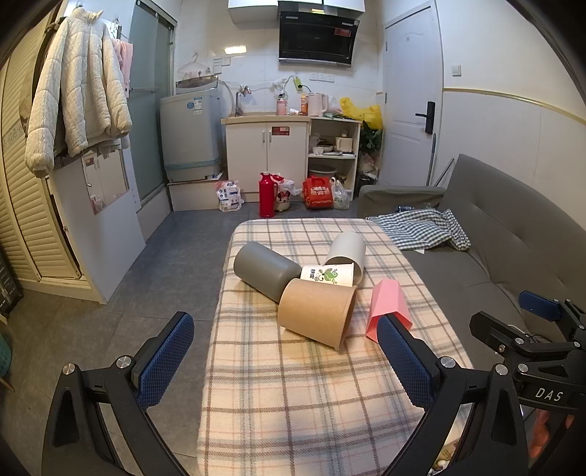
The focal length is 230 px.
The pink faceted cup near (388, 304) sits 0.280 metres from the camera.
The depth offset of the dark grey cup near (266, 271) relative to the brown paper cup near (317, 317) is 0.078 metres.
As for the light grey cup near (346, 253) and the plaid-covered table near (293, 395), the farther away is the light grey cup.
Going straight from the dark grey cup near (266, 271) to the light grey cup near (346, 253) covers 0.138 metres.
In this image, the depth of the white printed cup near (328, 275) is roughly 0.333 metres.
Relative to the camera, the surface at (466, 215) sits at a depth of 0.860 metres.
From the viewpoint, the surface at (408, 157) is farther than the surface at (359, 265) by approximately 1.176 metres.
